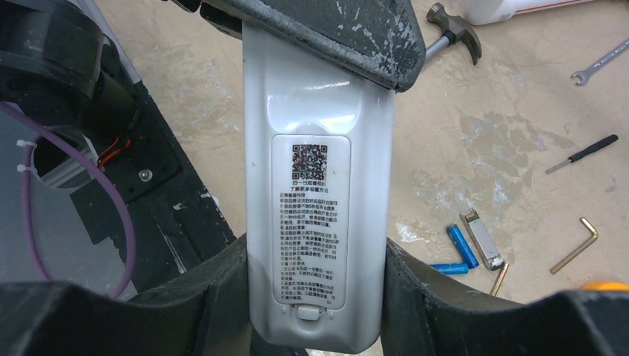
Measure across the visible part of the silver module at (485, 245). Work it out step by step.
Actual size ≈ 5.8 cm
Opposite edges: (467, 210), (497, 269)
Size in pixels = √((497 - 467)² + (269 - 210)²) = 66 px
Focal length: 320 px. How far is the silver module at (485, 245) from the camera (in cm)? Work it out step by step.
Depth = focal length · actual size / size in pixels = 320 · 5.8 / 66 = 28.1 cm
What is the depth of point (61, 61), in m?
0.242
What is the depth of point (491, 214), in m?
0.314
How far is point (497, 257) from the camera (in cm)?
29.3
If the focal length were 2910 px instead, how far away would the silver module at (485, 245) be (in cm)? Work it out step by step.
Depth = focal length · actual size / size in pixels = 2910 · 5.8 / 66 = 255.7 cm
